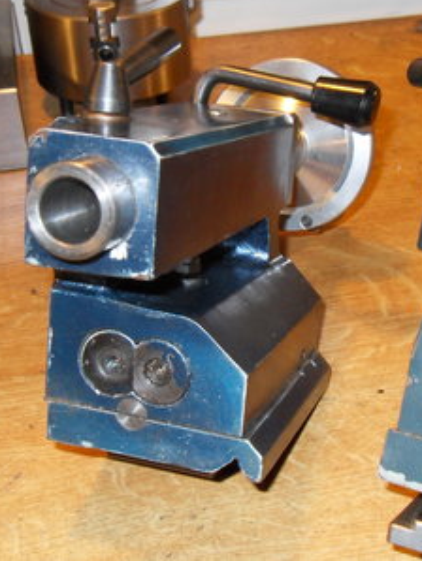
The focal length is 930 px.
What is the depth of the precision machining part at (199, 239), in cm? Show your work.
Edges: (226, 67), (154, 465)
Physical size ≈ 15.1 cm
Apparent size = √((226 - 154)² + (465 - 67)²) = 404 px
Depth = focal length × physical size / apparent size = 930 × 15.1 / 404 = 34.8 cm
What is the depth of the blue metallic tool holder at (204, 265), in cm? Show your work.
Edges: (216, 68), (146, 463)
Physical size ≈ 14.9 cm
Apparent size = √((216 - 146)² + (463 - 68)²) = 401 px
Depth = focal length × physical size / apparent size = 930 × 14.9 / 401 = 34.6 cm
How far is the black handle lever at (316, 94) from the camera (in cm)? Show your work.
Edges: (193, 91), (380, 101)
Physical size ≈ 6.7 cm
Apparent size = √((380 - 193)² + (101 - 91)²) = 187 px
Depth = focal length × physical size / apparent size = 930 × 6.7 / 187 = 33.3 cm
